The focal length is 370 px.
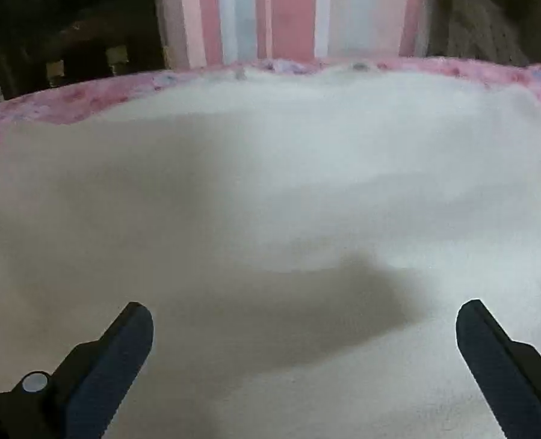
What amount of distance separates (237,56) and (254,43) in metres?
0.055

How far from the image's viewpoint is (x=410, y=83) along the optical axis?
265mm

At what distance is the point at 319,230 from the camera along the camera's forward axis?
19.0 cm

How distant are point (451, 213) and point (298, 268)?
93 millimetres

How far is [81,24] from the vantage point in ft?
1.685

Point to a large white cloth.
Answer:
[289,250]

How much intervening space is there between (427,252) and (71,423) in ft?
0.553

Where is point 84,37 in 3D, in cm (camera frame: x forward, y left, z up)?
(54.5, 33.7, 31.5)

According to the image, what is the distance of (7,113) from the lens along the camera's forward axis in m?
0.432

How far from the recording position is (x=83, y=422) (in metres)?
0.067

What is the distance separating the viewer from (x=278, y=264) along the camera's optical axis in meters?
0.178

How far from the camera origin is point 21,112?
1.395ft

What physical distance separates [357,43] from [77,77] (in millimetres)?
687

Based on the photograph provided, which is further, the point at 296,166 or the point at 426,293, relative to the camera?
the point at 296,166

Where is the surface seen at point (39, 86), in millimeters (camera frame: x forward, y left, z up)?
(601, 464, 255)

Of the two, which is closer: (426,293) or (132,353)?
(132,353)

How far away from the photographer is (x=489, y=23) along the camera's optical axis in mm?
600

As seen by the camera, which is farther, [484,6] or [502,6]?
[484,6]
